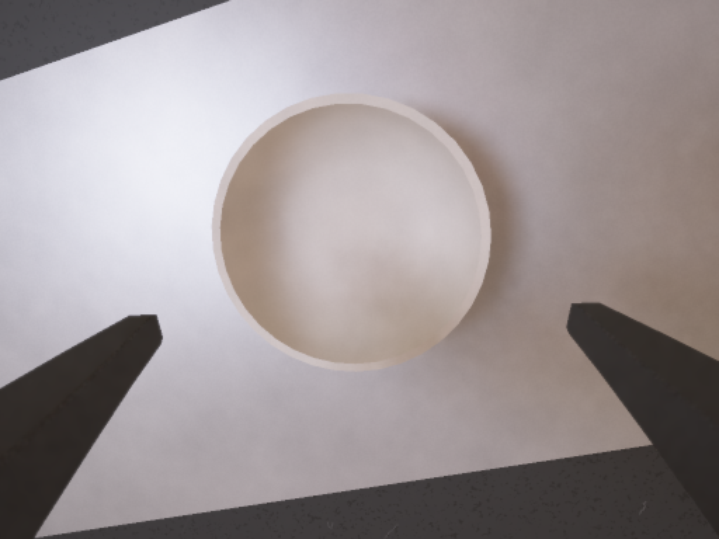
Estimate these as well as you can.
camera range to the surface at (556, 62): 14.4 centimeters
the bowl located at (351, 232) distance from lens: 16.0 centimeters
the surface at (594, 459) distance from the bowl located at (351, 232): 14.7 centimeters
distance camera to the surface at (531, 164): 15.2 centimeters
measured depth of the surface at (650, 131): 14.6 centimeters
